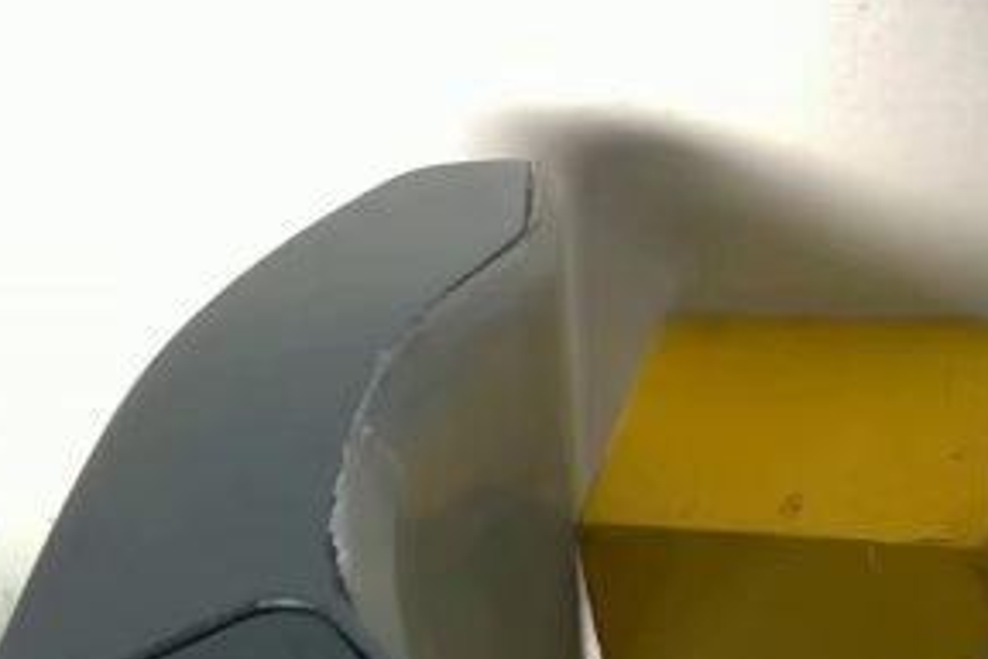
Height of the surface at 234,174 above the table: 0mm
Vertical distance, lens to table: 140mm
